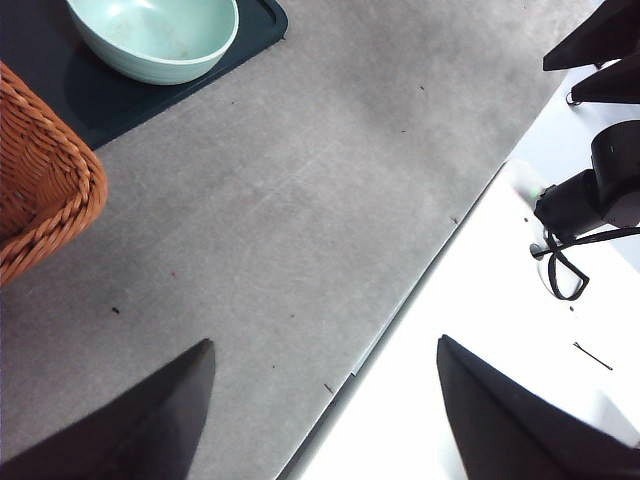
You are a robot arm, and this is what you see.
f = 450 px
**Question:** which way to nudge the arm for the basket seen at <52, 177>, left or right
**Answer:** left

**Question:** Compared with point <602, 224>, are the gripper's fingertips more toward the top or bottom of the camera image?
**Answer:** bottom

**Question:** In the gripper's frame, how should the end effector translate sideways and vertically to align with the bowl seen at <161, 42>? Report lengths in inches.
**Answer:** left: 5.5 and up: 3.6

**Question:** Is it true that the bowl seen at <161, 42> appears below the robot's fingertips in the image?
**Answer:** no

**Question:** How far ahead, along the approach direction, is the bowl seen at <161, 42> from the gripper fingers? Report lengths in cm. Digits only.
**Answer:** 30.7

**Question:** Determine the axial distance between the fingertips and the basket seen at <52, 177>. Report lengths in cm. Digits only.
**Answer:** 15.8

